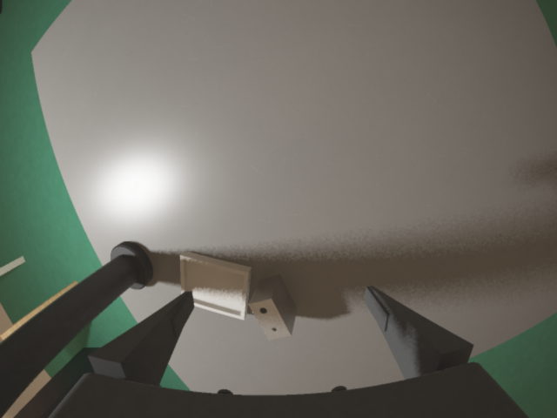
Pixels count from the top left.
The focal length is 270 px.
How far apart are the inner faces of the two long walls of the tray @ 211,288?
79 mm
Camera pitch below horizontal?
70 degrees
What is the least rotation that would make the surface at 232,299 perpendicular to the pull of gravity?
0 degrees
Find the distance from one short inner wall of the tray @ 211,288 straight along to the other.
99 mm
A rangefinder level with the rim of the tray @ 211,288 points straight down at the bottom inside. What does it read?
11 mm
